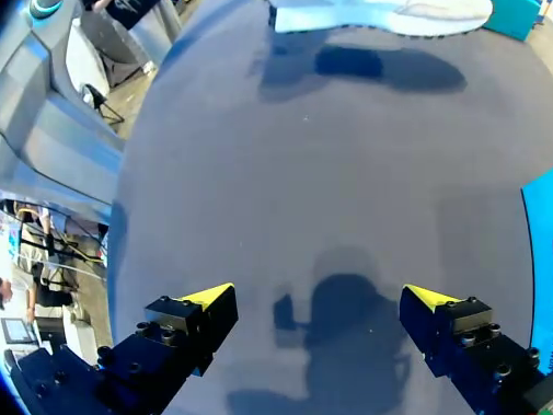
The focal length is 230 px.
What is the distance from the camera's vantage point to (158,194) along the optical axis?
316 mm

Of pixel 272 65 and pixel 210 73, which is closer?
pixel 272 65

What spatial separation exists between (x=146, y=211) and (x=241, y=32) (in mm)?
397

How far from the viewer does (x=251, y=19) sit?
0.397 meters

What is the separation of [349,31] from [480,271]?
425mm

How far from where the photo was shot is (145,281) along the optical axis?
0.286 meters

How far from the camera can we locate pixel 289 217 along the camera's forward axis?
248 millimetres

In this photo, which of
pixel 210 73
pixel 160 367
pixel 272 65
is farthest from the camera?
pixel 210 73

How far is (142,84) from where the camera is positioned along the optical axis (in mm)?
1885

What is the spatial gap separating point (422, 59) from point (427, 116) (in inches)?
4.97

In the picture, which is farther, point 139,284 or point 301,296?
point 139,284

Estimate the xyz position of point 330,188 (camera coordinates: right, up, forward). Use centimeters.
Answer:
(5.8, 2.0, 24.3)

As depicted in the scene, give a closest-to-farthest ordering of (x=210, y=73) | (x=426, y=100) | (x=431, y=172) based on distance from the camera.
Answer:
(x=431, y=172), (x=426, y=100), (x=210, y=73)

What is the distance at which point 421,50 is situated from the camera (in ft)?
0.849

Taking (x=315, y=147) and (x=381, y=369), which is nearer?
(x=381, y=369)

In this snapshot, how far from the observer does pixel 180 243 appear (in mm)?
281

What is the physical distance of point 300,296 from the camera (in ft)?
0.734

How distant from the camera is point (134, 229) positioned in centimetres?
31.5

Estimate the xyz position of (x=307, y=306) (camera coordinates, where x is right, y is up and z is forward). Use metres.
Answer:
(0.028, -0.101, 0.219)

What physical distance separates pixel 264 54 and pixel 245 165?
22.1 centimetres

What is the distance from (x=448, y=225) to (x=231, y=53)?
1.487ft

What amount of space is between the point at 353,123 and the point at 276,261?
185mm

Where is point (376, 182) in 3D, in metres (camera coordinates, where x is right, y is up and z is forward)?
(0.107, 0.027, 0.230)
